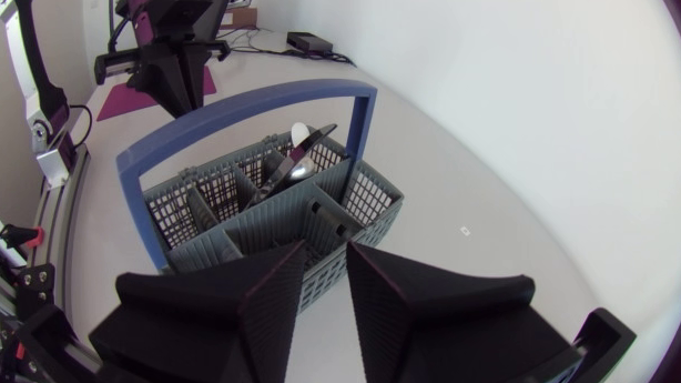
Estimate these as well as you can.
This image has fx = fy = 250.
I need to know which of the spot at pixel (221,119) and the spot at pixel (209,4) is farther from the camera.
the spot at pixel (209,4)

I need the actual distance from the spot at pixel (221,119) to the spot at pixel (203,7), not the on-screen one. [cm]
~14.8 centimetres

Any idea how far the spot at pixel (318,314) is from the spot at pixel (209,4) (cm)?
~34.0 centimetres

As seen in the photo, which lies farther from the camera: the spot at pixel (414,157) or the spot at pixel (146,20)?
the spot at pixel (414,157)

